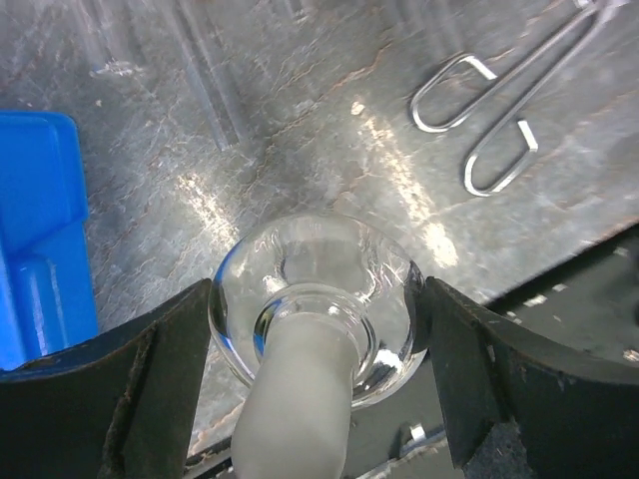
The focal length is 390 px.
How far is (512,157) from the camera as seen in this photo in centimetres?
23.2

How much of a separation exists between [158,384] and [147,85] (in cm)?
16.5

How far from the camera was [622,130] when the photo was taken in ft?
0.766

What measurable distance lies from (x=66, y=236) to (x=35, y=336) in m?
0.053

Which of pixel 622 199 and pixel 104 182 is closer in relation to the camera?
pixel 104 182

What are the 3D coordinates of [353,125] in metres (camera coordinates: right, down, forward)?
(0.016, -0.065, 0.218)

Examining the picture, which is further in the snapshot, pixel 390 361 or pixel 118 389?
pixel 390 361

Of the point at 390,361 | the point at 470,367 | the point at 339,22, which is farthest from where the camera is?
the point at 339,22

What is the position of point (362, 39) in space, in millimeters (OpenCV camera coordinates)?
(20, -106, 205)

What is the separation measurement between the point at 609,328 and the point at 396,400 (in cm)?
15.8

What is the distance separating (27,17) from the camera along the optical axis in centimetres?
18.8

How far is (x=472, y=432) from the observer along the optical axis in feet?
0.335

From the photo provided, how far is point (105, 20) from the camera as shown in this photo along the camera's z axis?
0.627ft

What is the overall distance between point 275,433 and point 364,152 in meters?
0.169

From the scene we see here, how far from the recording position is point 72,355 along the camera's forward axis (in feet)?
0.265

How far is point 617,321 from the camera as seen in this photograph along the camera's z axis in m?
0.270

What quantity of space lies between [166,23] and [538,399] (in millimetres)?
220

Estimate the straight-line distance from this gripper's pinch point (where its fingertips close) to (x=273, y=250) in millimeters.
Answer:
27

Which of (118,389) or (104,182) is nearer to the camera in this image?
(118,389)

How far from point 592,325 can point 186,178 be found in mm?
285

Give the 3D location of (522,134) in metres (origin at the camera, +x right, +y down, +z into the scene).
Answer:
(0.116, -0.063, 0.228)

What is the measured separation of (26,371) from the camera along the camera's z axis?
0.069 m

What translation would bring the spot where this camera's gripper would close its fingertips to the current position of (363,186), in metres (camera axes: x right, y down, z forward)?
(0.024, -0.051, 0.079)

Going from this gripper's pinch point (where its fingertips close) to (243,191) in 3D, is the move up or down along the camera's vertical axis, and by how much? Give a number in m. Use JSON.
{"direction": "up", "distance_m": 0.047}

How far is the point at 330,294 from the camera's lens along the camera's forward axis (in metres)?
0.127

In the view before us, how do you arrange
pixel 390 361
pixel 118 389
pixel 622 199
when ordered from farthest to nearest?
pixel 622 199
pixel 390 361
pixel 118 389

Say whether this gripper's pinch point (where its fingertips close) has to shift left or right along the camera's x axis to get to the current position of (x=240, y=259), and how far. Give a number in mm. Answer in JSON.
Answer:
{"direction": "left", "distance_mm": 28}
